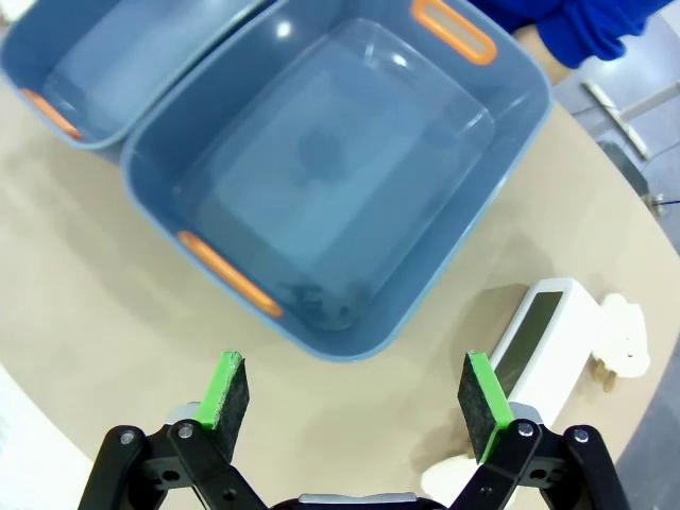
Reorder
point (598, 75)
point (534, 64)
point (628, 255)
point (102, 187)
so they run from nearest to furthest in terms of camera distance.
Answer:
point (534, 64)
point (102, 187)
point (628, 255)
point (598, 75)

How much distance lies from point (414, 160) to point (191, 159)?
189 mm

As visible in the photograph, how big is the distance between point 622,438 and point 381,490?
30.3 centimetres

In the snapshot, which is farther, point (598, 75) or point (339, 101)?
point (598, 75)

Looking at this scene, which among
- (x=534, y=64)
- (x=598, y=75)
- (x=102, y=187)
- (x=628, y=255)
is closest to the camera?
(x=534, y=64)

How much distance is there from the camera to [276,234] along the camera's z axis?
11.96 inches

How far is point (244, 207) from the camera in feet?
0.99

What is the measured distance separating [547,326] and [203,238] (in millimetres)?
281

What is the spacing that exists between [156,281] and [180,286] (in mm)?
21

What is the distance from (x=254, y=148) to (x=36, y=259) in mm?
232

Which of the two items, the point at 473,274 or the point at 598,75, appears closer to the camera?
the point at 473,274

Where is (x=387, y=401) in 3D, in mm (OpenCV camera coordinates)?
(39, 117, 310)

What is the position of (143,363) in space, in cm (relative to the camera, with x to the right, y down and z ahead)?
(-16.5, 8.5, 28.7)

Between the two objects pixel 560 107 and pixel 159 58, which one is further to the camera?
pixel 560 107

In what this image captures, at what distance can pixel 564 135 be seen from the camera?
1.177 ft

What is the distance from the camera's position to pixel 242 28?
22.0 centimetres

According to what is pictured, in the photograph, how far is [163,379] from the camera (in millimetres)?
288

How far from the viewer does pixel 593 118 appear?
1.17m

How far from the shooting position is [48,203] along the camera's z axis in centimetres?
28.3

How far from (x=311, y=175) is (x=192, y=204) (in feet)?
0.33

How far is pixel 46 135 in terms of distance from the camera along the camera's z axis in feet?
0.94

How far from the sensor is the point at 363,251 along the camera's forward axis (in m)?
0.31

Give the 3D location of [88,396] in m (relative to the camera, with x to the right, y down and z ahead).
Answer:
(-0.225, 0.120, 0.277)
